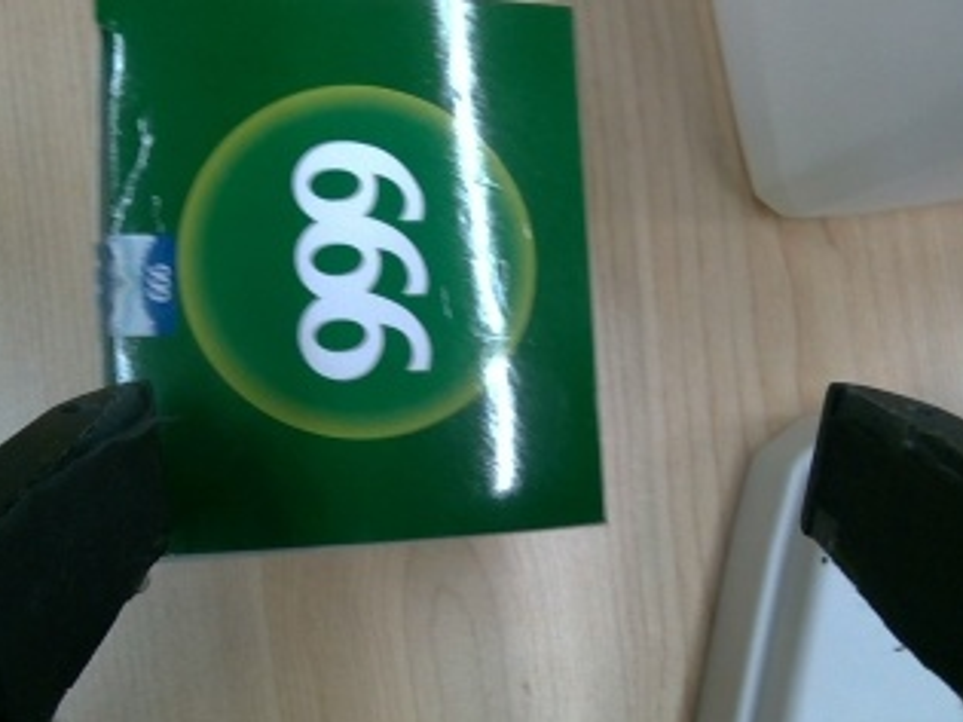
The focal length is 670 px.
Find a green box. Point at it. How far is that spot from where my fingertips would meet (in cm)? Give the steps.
Where the fingertips would meet: pixel (482, 405), depth ≈ 11.2 cm
Green box: pixel (346, 252), depth ≈ 10.1 cm
Ahead = object depth − fingertip depth = 10.1 − 11.2 = -1.1 cm
Right of the fingertips ≈ -2.1 cm
Down from the fingertips ≈ -2.4 cm
Total distance = √(ahead² + right² + down²) = √((-1.1)² + (-2.1)² + (-2.4)²) = 3.4 cm
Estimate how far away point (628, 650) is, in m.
0.181
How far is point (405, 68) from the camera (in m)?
0.103
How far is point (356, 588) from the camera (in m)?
0.172
